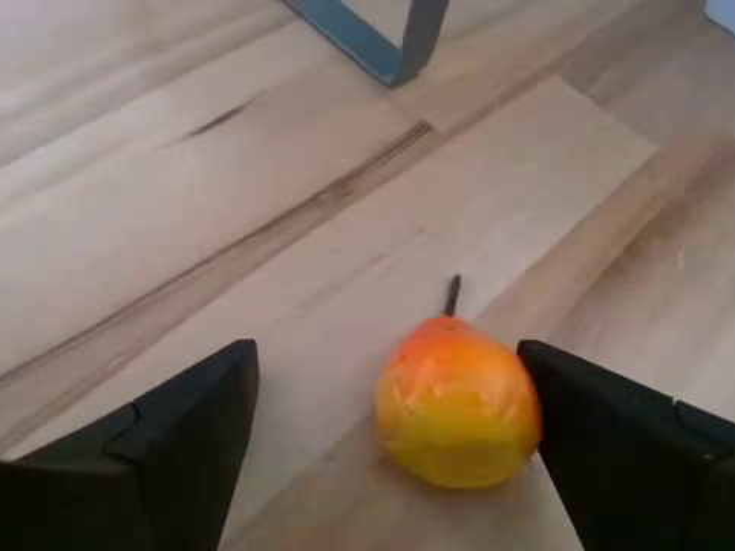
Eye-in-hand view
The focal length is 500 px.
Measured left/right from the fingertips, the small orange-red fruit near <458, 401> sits 1.0 centimeters to the right.
